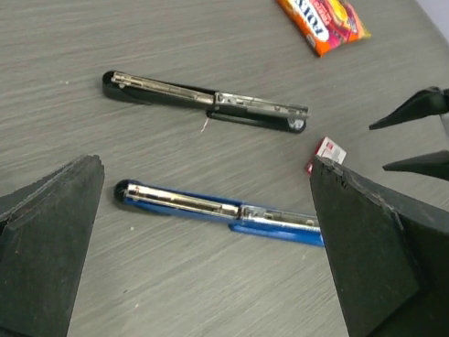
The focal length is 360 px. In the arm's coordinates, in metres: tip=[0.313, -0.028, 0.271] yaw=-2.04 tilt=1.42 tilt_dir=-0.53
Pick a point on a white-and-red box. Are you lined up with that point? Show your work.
White-and-red box: at (326, 149)
Where the gripper would land if lowered vertically: (121, 260)
Offset right in the image ≈ 0.266 m
Offset up in the image ≈ 0.158 m
Image right, in the arm's axes = (cos(yaw), sin(yaw)) = (cos(-2.04), sin(-2.04)) = (-0.452, -0.892)
Image up, in the arm's axes = (-sin(yaw), cos(yaw)) = (0.892, -0.452)
Move = offset right × image right + offset up × image up = 0.266 × (-0.452, -0.892) + 0.158 × (0.892, -0.452) = (0.021, -0.309) m
Goal = tip + move = (0.313, -0.028) + (0.021, -0.309) = (0.334, -0.337) m
Distance to move = √(0.021² + (-0.309)²) = 0.310 m
Lined up (within 0.02 m)? 0.310 ≥ 0.02, so no
